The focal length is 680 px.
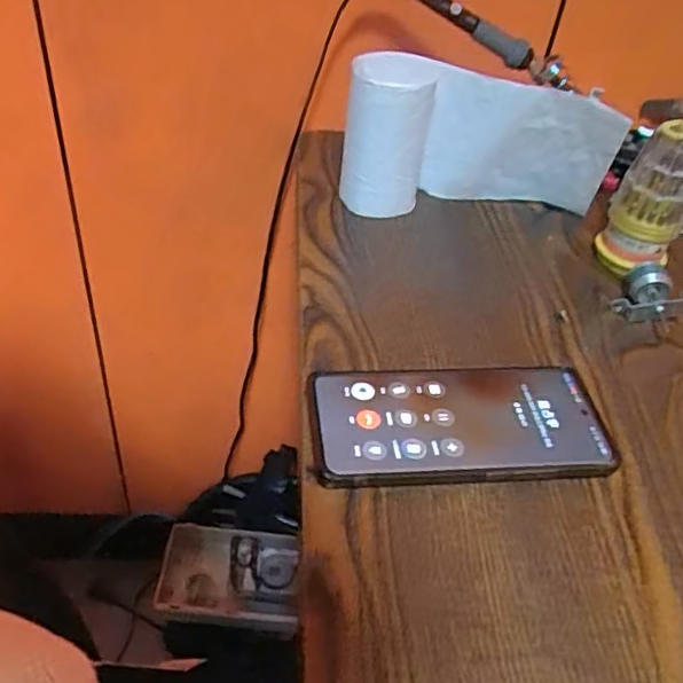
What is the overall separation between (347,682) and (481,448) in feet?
0.432

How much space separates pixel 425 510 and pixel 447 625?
2.24 inches

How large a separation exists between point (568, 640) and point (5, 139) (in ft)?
2.323

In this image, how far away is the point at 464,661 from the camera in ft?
0.925

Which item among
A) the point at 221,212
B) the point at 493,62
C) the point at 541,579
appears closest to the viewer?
the point at 541,579

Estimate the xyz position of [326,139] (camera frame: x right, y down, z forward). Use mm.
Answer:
(-14, -180, 604)

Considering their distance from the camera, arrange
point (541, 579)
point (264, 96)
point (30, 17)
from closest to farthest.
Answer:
point (541, 579), point (264, 96), point (30, 17)

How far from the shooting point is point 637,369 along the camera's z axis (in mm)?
420

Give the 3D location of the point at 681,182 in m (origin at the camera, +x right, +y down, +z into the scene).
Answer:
(0.211, -0.098, 0.421)

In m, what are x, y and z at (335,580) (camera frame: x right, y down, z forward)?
(-0.003, 0.107, 0.304)

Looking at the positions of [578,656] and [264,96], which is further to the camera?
[264,96]

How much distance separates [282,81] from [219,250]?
33.3cm

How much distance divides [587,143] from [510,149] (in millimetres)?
52

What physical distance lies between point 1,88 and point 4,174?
10.0 cm

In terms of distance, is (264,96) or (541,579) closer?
(541,579)

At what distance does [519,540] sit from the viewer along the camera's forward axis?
1.062ft

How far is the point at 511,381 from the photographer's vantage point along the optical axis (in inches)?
15.20

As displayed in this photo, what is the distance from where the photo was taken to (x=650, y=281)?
43.3 cm

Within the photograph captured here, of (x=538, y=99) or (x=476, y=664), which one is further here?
(x=538, y=99)

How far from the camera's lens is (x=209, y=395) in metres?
0.989

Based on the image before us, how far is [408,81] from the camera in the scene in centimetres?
43.2

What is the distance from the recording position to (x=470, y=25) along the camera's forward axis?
0.452 metres

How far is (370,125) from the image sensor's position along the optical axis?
0.479 m
